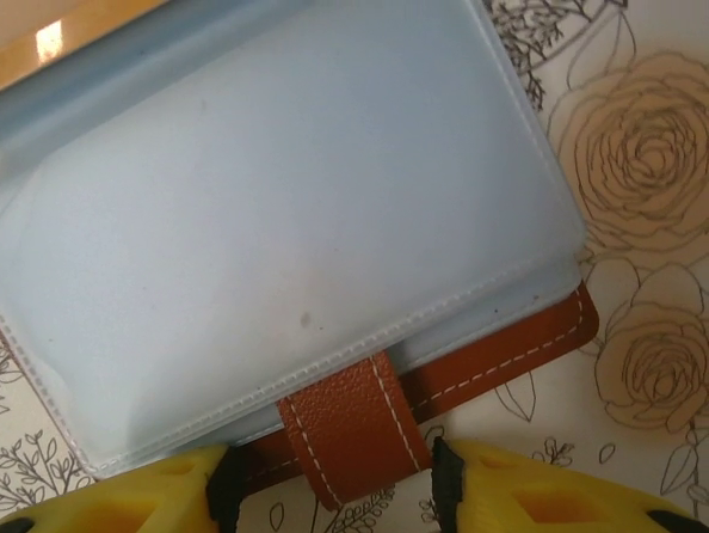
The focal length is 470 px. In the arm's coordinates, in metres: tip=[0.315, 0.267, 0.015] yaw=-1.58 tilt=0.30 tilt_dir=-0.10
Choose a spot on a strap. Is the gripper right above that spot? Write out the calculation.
Strap: pixel (357, 442)
Spot straight below the gripper: (336, 464)
Error right in the image: about 0.004 m
Error up in the image: about 0.009 m
Image right, in the arm's axes = (cos(yaw), sin(yaw)) = (cos(-1.58), sin(-1.58)) = (-0.009, -1.000)
Image up, in the arm's axes = (-sin(yaw), cos(yaw)) = (1.000, -0.009)
Move = error right * image right + error up * image up = 0.004 * (-0.009, -1.000) + 0.009 * (1.000, -0.009) = (0.009, -0.004) m
Goal = tip + move = (0.315, 0.267) + (0.009, -0.004) = (0.324, 0.263) m
Distance to move = sqrt(0.009^2 + (-0.004)^2) = 0.010 m
Lined up (within 0.02 m)? 0.010 < 0.02, so yes
